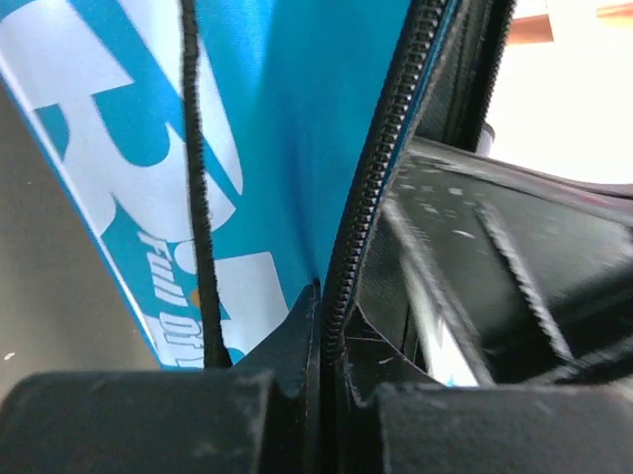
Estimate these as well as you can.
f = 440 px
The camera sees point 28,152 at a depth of 19 centimeters.
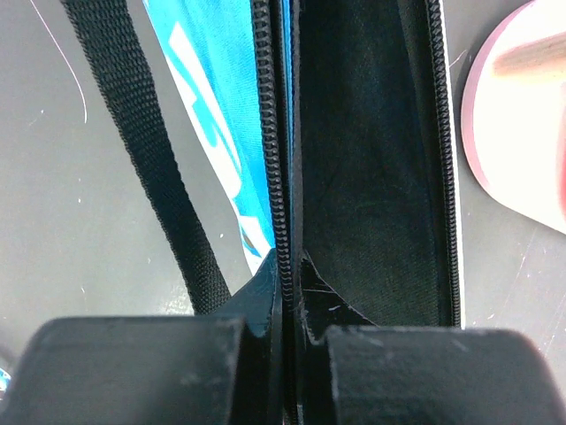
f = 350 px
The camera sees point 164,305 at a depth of 28 centimeters.
